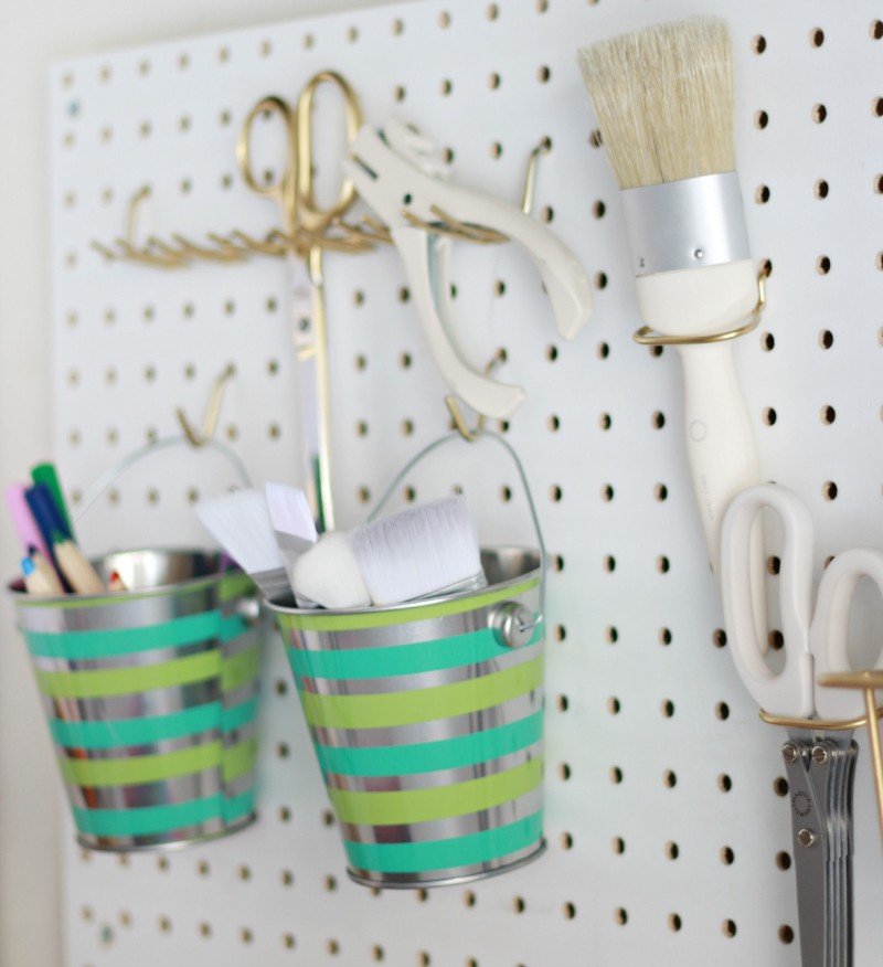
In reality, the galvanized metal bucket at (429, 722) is eight centimetres wide.
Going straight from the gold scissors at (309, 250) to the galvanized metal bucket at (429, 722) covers twenty centimetres.
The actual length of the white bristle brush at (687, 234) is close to twenty centimetres.
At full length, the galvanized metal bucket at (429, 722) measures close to fifteen centimetres.
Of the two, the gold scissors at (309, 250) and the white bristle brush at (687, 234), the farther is the gold scissors.
